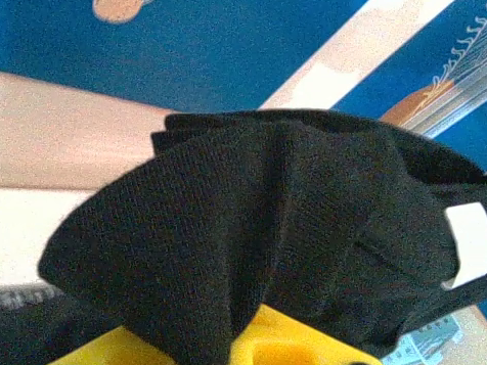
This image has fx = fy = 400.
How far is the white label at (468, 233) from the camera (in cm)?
13.7
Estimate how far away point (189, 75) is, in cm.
37.8
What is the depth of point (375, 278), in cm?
11.7
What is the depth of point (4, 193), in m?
0.380
